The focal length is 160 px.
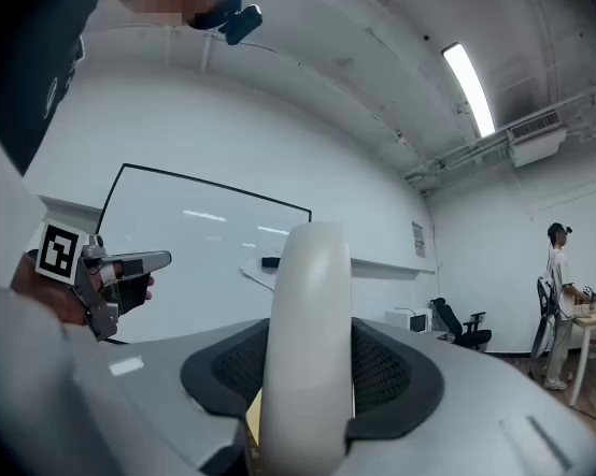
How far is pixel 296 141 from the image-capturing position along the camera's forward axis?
1.448m

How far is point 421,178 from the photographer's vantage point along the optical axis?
7.690ft

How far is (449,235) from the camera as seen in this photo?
2218 millimetres

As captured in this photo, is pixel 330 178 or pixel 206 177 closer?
pixel 206 177

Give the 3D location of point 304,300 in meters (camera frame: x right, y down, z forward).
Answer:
(0.004, 0.036, 0.089)

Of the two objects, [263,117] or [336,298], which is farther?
[263,117]

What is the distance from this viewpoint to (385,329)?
7.1 centimetres

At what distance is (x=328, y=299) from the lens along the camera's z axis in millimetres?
89

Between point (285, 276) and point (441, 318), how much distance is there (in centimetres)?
308.1

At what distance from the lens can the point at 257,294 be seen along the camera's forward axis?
0.835 m

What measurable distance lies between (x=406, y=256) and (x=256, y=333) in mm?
2310

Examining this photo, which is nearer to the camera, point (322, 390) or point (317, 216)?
point (322, 390)

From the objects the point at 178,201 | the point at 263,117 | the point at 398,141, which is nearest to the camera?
the point at 178,201

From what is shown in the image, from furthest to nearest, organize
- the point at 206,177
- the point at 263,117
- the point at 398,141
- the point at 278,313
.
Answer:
the point at 398,141 > the point at 263,117 > the point at 206,177 > the point at 278,313

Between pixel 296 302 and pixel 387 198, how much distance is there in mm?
2326

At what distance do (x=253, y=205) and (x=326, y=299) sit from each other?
3.078ft

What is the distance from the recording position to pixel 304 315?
8.5 centimetres

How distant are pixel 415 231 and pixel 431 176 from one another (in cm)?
111.9

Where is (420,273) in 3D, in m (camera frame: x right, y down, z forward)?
(1.975, 0.567, 2.181)

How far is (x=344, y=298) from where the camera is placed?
91mm

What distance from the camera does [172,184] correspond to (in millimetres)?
767

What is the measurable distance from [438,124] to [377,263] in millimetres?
2133

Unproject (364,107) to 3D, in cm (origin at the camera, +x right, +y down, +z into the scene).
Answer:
(76.5, -160.1, 158.8)
